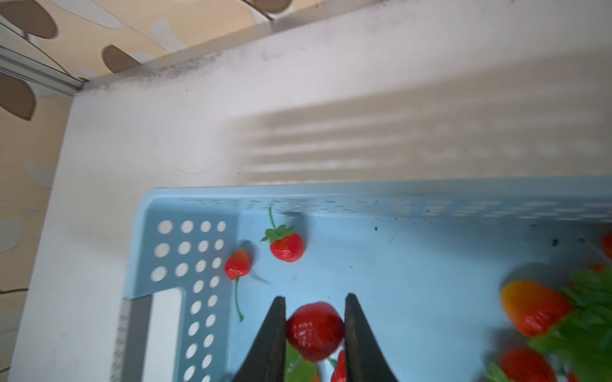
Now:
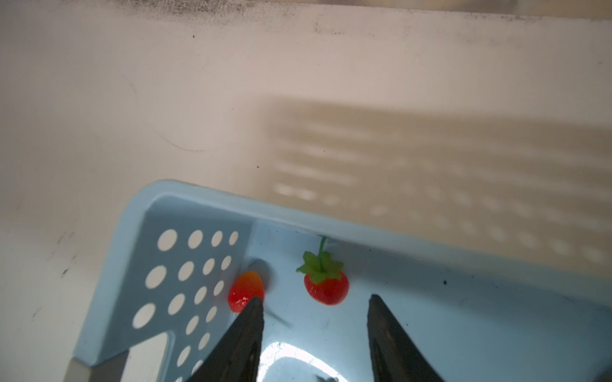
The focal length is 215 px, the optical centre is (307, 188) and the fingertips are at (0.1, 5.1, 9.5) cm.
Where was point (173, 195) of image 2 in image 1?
[163, 196]
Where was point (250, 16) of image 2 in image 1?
[220, 63]
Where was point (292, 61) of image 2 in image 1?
[251, 88]
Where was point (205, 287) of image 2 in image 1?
[204, 261]
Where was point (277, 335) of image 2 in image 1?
[264, 292]
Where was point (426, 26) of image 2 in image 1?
[342, 27]
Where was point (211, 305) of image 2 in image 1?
[212, 274]
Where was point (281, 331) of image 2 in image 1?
[266, 289]
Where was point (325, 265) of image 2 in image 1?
[280, 232]
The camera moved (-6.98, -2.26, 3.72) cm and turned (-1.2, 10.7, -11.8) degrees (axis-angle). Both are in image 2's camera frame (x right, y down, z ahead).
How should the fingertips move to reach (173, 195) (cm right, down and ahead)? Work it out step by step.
Same point in image 1: (163, 196)
Lens distortion: small
With the camera's turn undone = (163, 196) rotated by (1.2, -10.7, 11.8) degrees = (98, 153)
Disparity in x = 98 - 173 = -75 px
Pixels from centre = 98 - 307 = -209 px
Depth = (focal length * move right - pixels from centre * move ahead) / disparity = (215 * (-6.98) - (-209) * 3.72) / (-75) = (-1500.7 - (-777.48)) / (-75) = -723.22 / (-75) = 9.6 cm
Right of the camera = (x - centre x) * depth / focal length = (173 - 307) * 9.6 / 215 = -6.0 cm
Down from the camera = (y - centre y) * depth / focal length = (195 - 188) * 9.6 / 215 = 0.3 cm
Offset = (right, down, depth) - fingertips = (-6.0, 0.3, 9.6) - (0.1, 5.1, 9.5) = (-6.1, -4.8, 0.1) cm
Would the fingertips close on that exact spot? no
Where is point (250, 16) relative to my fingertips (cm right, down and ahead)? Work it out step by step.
Same point in image 1: (220, 63)
Lens distortion: small
With the camera's turn undone = (220, 63) rotated by (1.2, -10.7, 11.8) degrees = (200, 24)
Disparity in x = 200 - 250 = -50 px
Pixels from centre = 200 - 307 = -107 px
Depth = (focal length * move right - pixels from centre * move ahead) / disparity = (215 * (-6.98) - (-107) * 3.72) / (-50) = (-1500.7 - (-398.04)) / (-50) = -1102.66 / (-50) = 22.1 cm
Right of the camera ~ -5.9 cm
Down from the camera ~ -16.6 cm
Offset = (right, down, depth) - fingertips = (-5.9, -16.6, 22.1) - (0.1, 5.1, 9.5) = (-6.0, -21.7, 12.6) cm
Would the fingertips close on that exact spot? no
